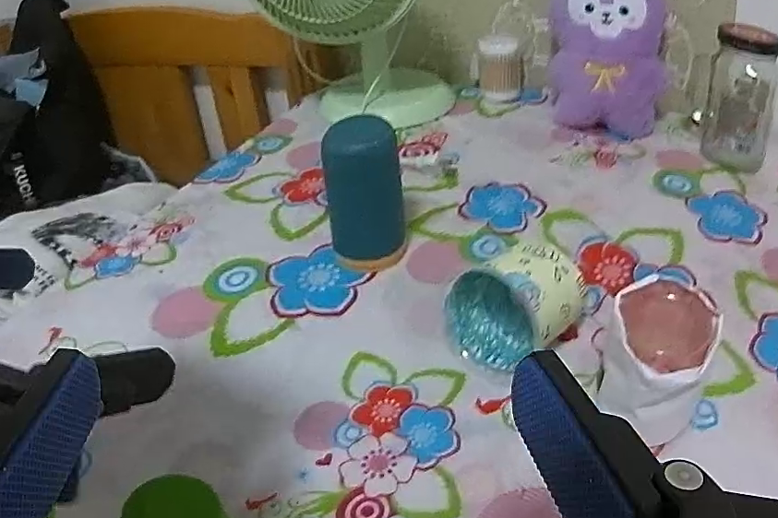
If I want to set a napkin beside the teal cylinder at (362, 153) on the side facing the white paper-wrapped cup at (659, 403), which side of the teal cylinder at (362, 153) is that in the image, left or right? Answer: Right
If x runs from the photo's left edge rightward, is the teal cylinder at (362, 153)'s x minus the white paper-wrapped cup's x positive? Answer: No
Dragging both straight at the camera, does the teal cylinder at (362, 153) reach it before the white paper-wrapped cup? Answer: No
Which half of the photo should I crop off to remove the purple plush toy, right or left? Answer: Right
